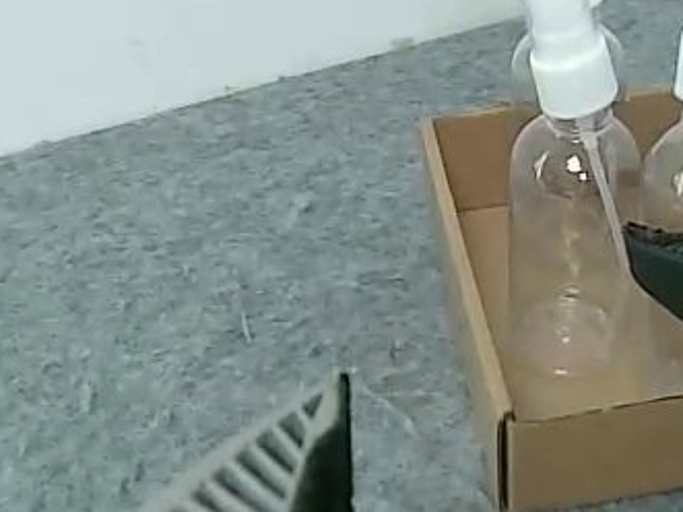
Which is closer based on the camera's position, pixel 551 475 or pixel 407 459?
pixel 551 475

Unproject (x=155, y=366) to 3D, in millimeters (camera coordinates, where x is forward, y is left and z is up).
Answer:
(363, 69, -41)

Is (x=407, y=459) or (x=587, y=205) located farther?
(x=407, y=459)

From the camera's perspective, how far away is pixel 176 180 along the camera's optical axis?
455mm

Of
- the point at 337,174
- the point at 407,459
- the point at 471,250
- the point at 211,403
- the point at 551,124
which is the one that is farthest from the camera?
the point at 337,174

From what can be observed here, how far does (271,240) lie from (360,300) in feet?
0.190

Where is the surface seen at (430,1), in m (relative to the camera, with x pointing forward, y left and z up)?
(0.517, -0.049, 0.143)

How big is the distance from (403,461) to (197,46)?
268mm

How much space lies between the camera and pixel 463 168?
15.21 inches

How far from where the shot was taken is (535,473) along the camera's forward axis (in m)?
0.274

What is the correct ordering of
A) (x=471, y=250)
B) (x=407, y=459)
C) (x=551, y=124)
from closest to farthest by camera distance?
(x=551, y=124) < (x=407, y=459) < (x=471, y=250)

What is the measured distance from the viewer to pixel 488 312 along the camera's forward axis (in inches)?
14.15

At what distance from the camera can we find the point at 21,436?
0.347 meters

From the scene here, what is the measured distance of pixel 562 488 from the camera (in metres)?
0.281

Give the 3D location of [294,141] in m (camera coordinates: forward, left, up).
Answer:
(0.468, 0.023, 0.057)

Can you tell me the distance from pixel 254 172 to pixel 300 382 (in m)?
0.140

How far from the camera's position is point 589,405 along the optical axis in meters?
0.320

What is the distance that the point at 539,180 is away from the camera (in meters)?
0.280

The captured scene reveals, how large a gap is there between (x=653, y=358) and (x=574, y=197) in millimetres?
81

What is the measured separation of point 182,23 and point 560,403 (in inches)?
11.05

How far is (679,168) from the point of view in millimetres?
252

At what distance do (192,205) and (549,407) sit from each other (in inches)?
7.80

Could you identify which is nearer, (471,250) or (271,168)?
(471,250)
